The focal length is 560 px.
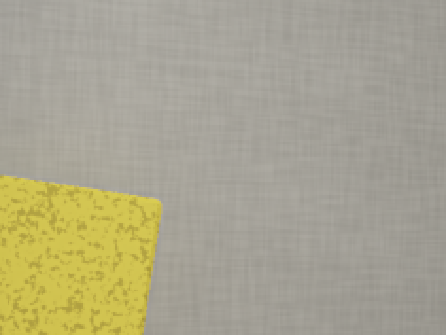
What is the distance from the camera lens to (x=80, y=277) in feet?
0.668

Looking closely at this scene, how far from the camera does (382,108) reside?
27.3 cm

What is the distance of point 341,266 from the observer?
264 mm

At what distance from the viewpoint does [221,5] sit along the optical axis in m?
0.255

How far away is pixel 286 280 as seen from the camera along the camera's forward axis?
0.844 ft
